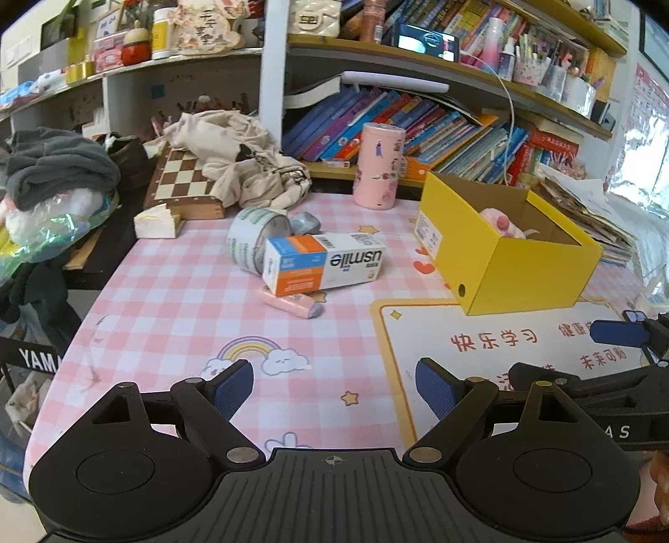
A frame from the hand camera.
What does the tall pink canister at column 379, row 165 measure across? approx. 0.082 m
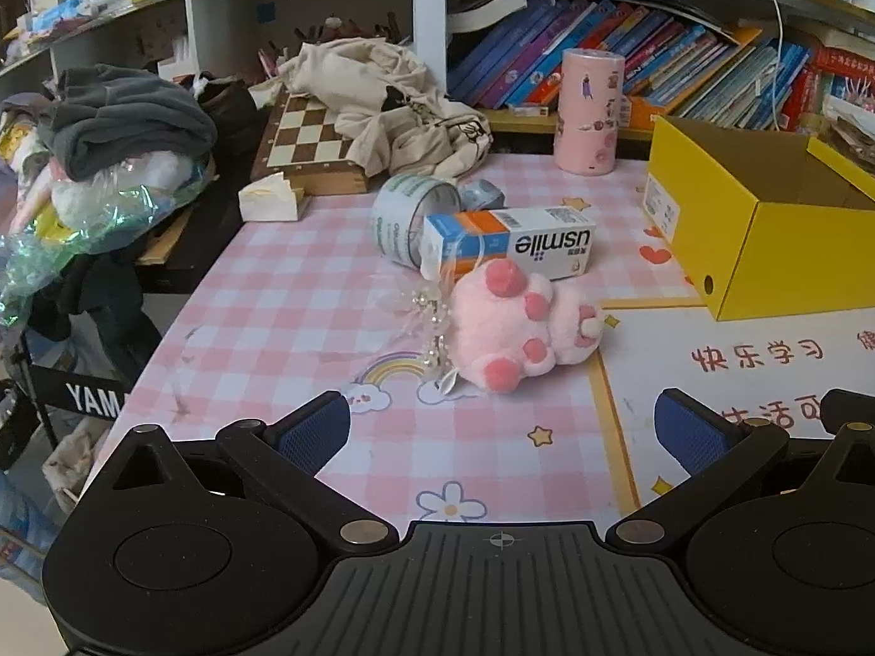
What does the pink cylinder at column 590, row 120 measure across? approx. 0.080 m
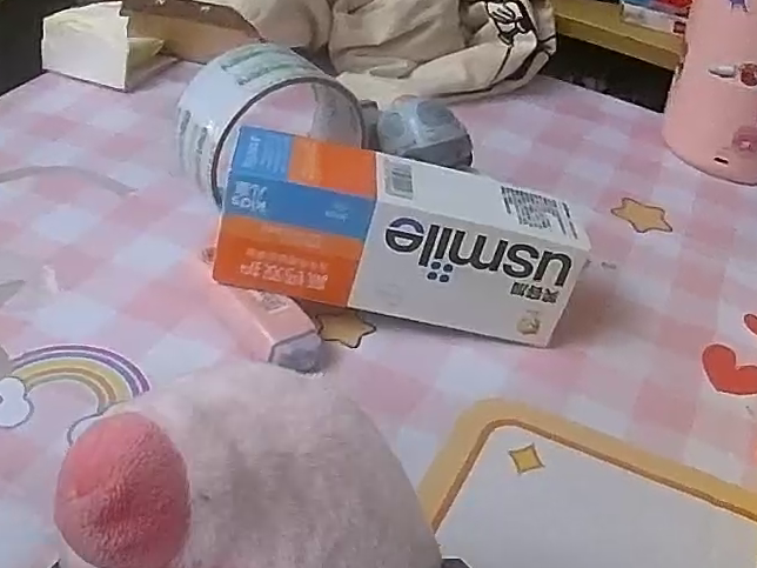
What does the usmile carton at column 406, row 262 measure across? approx. 0.065 m
